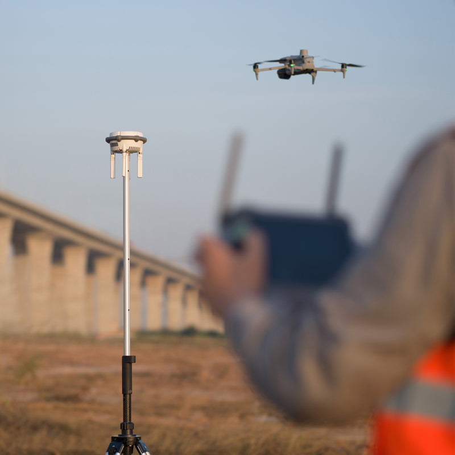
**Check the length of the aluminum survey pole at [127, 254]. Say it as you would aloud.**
three feet

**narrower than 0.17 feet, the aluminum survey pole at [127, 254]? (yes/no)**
yes

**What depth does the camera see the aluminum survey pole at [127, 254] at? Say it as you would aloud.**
sixteen feet

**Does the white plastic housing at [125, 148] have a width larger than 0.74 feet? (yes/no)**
no

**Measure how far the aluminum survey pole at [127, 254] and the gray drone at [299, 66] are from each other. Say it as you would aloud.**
four feet

